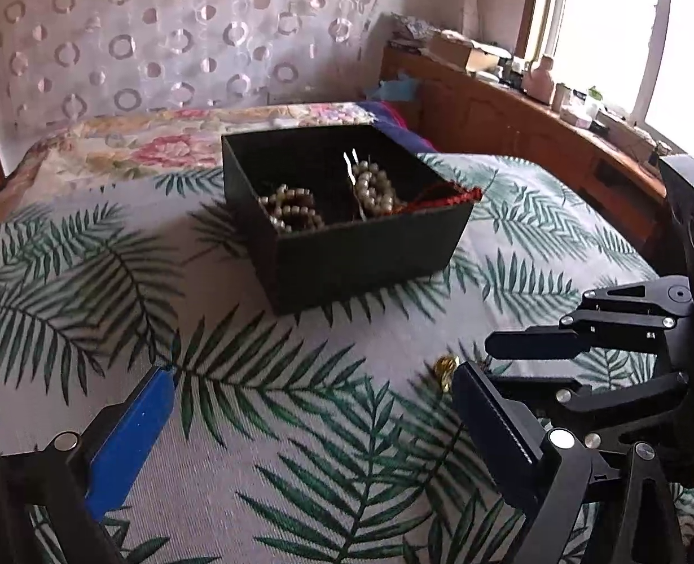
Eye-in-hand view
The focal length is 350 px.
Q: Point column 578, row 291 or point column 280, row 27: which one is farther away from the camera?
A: Point column 280, row 27
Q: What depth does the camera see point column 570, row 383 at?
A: Approximately 0.128 m
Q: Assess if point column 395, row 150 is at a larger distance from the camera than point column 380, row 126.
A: No
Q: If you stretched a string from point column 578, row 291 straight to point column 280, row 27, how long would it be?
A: Approximately 2.013 m
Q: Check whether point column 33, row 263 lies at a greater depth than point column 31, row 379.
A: Yes
